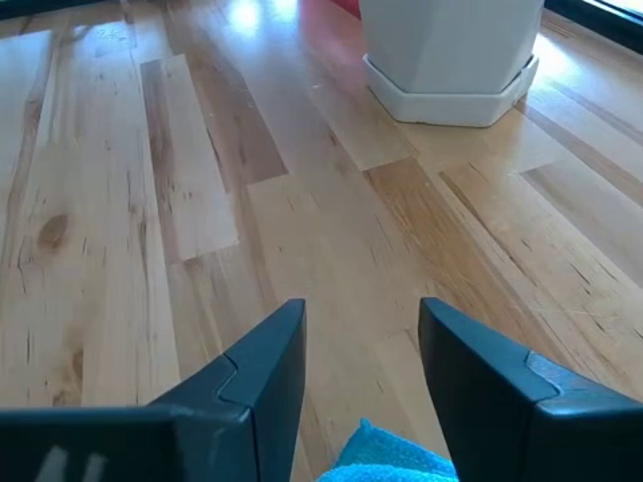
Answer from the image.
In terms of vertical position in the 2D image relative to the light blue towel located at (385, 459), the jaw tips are further up.
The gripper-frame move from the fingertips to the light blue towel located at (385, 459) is 10 mm to the right, 69 mm down and 20 mm forward.
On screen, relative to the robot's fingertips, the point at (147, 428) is lower.
